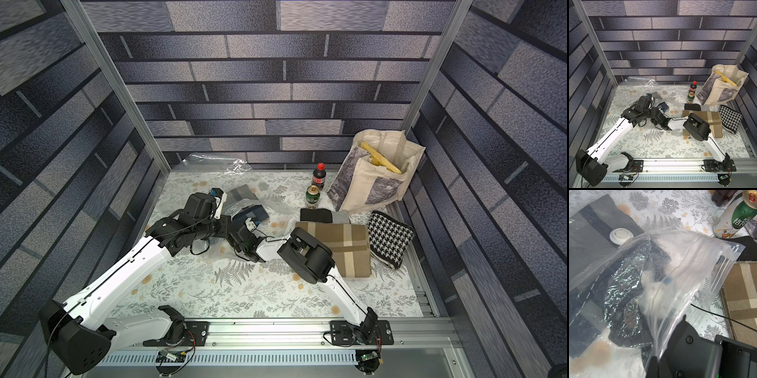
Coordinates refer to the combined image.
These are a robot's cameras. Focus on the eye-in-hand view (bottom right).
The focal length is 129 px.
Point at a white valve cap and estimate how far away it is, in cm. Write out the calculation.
Location: (621, 235)
Endpoints: (611, 241), (628, 230)
Size in the image = √((628 − 611)² + (241 − 230)²) = 20 px
Actual size ≈ 5.1 cm
Distance from the camera = focal length × actual size / size in the image = 129 × 5.1 / 20 = 32.9 cm
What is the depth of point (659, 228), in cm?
37.3
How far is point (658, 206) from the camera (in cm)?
39.2
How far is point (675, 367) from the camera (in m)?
0.110
